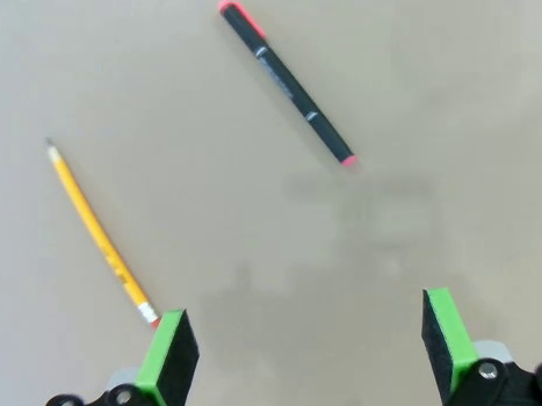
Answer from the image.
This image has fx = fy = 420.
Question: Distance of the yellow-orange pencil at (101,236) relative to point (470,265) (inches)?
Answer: Approx. 9 inches.

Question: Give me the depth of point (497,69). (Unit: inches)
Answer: Approx. 9 inches.

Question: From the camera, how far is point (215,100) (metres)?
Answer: Approx. 0.26 metres.

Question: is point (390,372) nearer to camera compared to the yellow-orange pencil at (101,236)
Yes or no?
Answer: Yes.

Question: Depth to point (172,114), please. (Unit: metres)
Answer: Approx. 0.27 metres.

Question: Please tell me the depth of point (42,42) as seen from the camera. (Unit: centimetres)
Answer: Approx. 30 centimetres.

